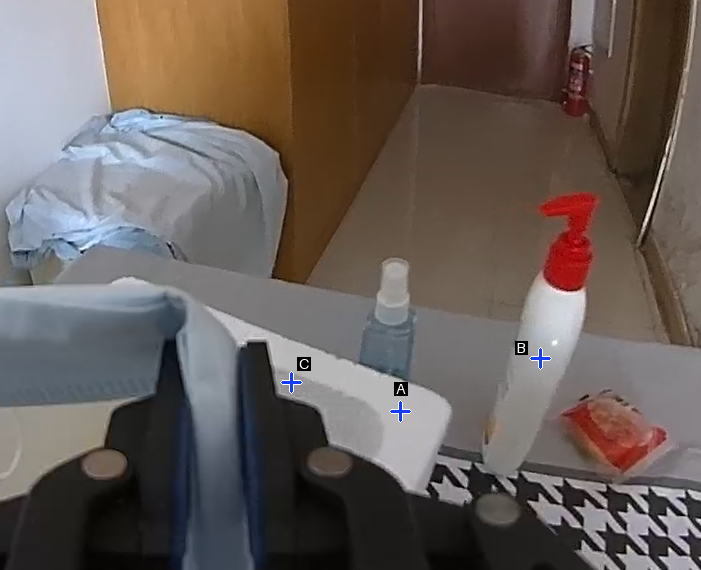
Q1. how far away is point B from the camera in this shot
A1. 0.315 meters.

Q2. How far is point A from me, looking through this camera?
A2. 0.214 meters.

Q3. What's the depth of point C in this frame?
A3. 0.231 meters.

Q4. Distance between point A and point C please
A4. 0.049 meters.

